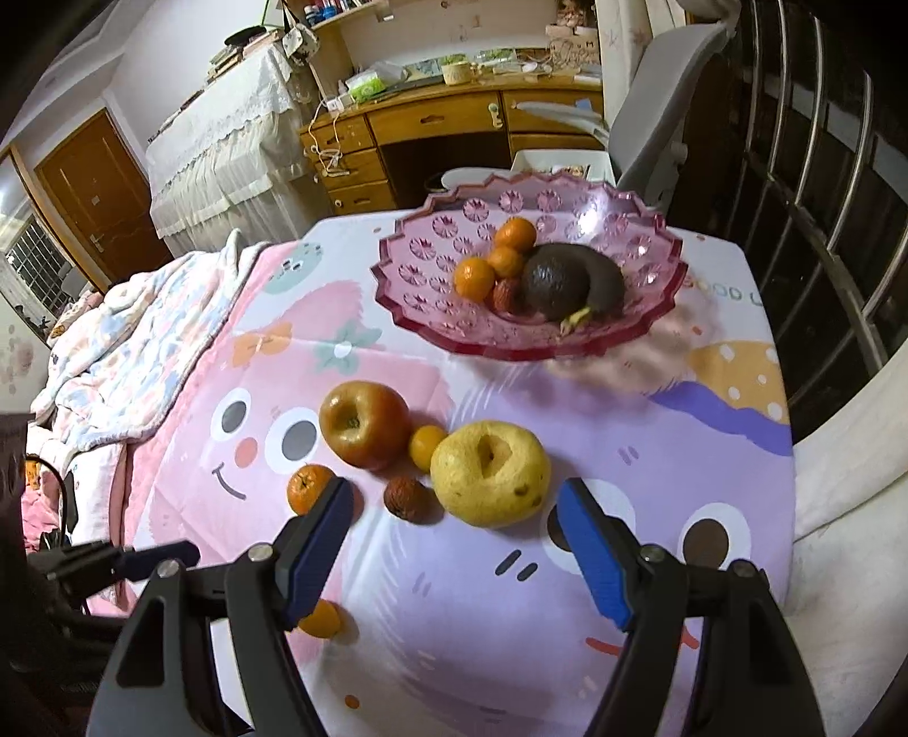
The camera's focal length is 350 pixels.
**Suppose a coordinate system puts the avocado at a higher x than the red apple. Toward which image side, left or right, does x increase?**
right

**Suppose the robot picks up the mandarin located at (309, 487), then the yellow pear. Which way does its hand move between the picks, right or left?**
right

**At the same distance, could all of the brown lychee be captured in a frame sized to just contain the red apple?**
yes

**Is it wrong to say the avocado isn't to the left of the mandarin located at (309, 487)?**
no

**If a short strip of tape had to go all the way around its width, which is it more likely to reach around, the yellow pear or the brown lychee?**
the brown lychee

**If y counts upward from the bottom of the image, does min(y of the avocado, y of the red apple) equal the y of the avocado?**
no

